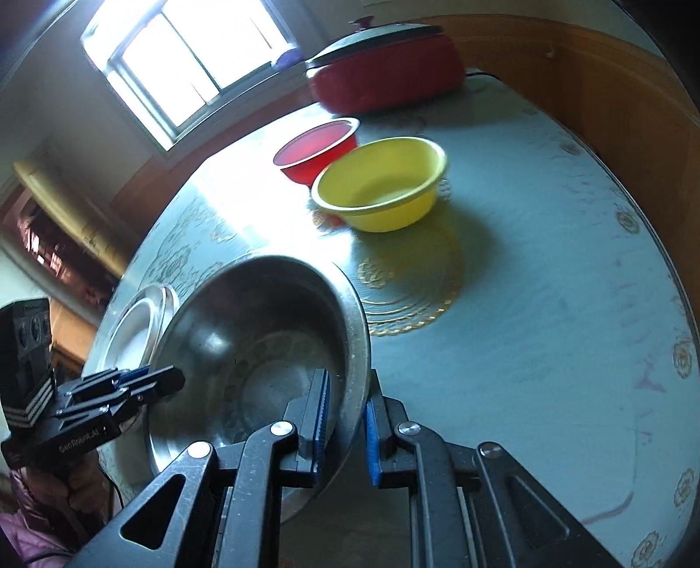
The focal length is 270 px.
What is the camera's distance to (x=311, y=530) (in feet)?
0.393

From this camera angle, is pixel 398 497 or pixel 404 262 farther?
pixel 404 262

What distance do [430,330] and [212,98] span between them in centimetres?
188.0

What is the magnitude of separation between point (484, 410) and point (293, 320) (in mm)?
133

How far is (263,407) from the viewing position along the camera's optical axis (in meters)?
0.171

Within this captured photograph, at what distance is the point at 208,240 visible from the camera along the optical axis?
1.216ft

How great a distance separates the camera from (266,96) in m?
1.097

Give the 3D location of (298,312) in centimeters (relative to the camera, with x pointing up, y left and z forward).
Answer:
(-0.6, 3.0, 17.4)

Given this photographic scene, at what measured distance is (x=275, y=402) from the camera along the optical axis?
16.8 cm

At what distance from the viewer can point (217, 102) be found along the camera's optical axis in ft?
3.888

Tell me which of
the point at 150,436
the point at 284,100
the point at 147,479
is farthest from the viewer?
the point at 284,100

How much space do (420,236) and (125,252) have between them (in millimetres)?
2789

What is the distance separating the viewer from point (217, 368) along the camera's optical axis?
19.0cm

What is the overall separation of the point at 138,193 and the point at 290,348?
2.520 metres

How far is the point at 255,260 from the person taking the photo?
6.67 inches

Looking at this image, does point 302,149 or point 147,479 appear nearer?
point 147,479

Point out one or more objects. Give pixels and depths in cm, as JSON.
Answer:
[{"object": "steel bowl", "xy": [262, 344], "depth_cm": 19.2}, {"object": "round table", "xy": [546, 306], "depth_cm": 13.6}]

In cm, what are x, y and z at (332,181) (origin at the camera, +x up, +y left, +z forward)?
(12.1, 1.2, 24.8)
